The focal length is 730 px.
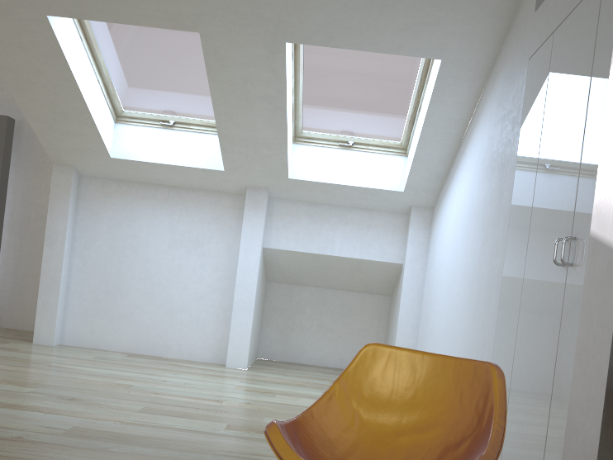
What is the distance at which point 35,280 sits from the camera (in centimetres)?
799

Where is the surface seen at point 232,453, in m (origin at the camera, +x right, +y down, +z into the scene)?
(-0.37, 1.12, 3.61)

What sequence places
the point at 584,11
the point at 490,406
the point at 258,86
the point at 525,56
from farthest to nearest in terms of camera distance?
the point at 258,86
the point at 525,56
the point at 584,11
the point at 490,406

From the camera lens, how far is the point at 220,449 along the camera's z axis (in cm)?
367

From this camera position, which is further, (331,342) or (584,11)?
(331,342)

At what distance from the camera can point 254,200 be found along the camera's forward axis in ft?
22.8

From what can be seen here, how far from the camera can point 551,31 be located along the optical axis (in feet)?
12.0

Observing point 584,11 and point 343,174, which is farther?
point 343,174

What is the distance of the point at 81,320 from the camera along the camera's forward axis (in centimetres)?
710

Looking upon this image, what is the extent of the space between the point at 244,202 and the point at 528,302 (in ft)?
13.5

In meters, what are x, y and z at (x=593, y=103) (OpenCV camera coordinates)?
(1.11, -0.49, 2.87)

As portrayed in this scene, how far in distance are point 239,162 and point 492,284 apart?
306 cm

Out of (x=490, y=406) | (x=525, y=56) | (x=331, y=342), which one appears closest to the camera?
(x=490, y=406)

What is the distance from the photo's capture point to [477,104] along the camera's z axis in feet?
17.7

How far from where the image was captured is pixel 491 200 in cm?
453

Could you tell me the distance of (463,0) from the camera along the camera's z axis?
14.8 ft

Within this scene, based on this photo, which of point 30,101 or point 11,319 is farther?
point 11,319

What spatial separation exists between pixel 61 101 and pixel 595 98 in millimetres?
4478

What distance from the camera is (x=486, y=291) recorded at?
4324 millimetres

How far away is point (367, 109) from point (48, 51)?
254 cm

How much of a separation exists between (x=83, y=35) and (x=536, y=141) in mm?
3723

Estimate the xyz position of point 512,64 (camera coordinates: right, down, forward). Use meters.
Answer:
(1.23, -0.98, 4.45)

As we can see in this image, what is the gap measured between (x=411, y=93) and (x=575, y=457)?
430 cm
